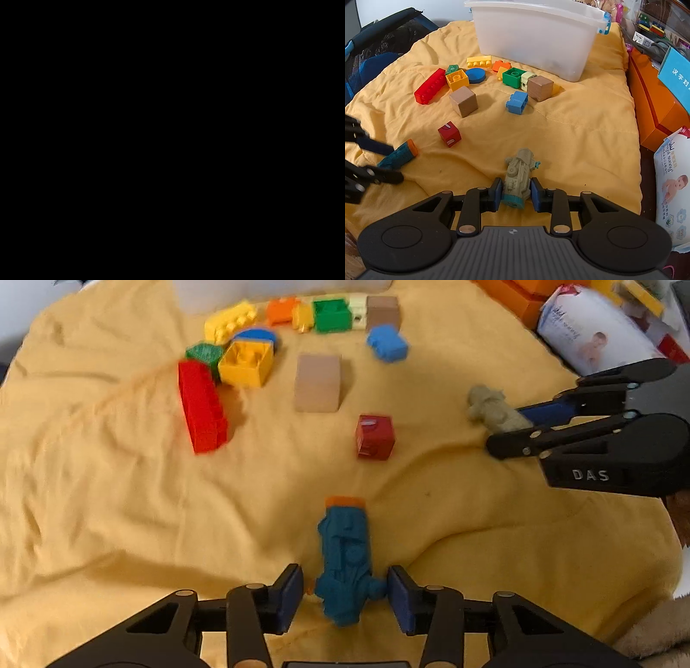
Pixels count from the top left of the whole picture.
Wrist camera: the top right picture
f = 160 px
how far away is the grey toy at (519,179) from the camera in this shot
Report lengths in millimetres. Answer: 134
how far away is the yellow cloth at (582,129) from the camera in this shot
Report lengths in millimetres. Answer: 203
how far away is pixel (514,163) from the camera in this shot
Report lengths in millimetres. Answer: 145
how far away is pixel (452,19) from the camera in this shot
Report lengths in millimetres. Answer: 725
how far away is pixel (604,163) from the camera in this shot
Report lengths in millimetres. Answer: 175
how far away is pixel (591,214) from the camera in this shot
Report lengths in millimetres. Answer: 64
